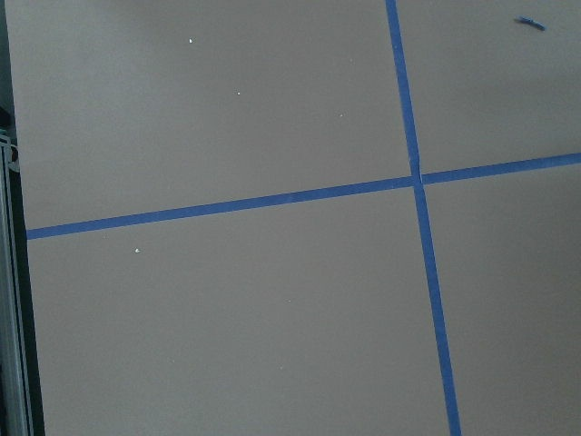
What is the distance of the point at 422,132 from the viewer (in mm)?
404

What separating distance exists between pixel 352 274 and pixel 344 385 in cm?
10.5

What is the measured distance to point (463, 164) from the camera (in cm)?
39.9

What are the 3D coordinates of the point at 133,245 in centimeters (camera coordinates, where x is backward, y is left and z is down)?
(-42.1, 15.6, 2.6)

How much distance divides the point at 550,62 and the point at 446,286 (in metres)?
0.235

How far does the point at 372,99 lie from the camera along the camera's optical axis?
0.409 metres

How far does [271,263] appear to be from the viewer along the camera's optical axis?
1.342 ft

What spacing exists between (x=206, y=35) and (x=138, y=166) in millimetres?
149

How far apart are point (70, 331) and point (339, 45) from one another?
0.391 meters

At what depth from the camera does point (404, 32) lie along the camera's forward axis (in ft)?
1.344

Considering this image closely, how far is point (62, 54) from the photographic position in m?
0.437

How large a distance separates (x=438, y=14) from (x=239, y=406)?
42.5 centimetres

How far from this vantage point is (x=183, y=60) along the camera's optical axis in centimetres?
42.6

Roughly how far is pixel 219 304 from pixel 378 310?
6.02 inches

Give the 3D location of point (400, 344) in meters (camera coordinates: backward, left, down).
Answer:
(-0.396, -0.104, 0.117)

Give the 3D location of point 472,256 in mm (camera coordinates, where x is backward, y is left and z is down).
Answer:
(-394, -170, 34)

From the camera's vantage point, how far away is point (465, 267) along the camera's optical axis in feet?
1.294

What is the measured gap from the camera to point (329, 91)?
0.413 m
